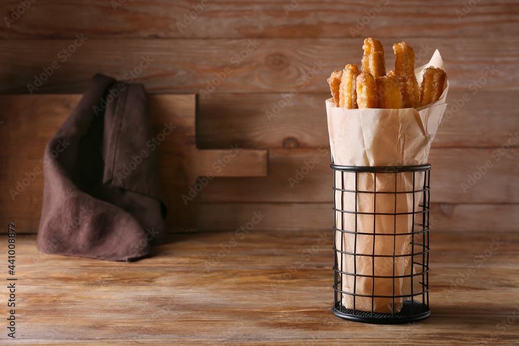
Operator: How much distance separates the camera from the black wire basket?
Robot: 60.6 cm from the camera.
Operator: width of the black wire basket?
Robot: 8.5 cm, roughly.
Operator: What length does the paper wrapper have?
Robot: Estimated 23.6 cm.
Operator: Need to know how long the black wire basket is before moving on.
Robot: Around 13.9 cm long.
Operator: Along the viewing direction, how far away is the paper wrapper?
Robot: I'd say 59.1 cm.
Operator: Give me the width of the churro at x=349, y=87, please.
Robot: 1.5 cm or so.
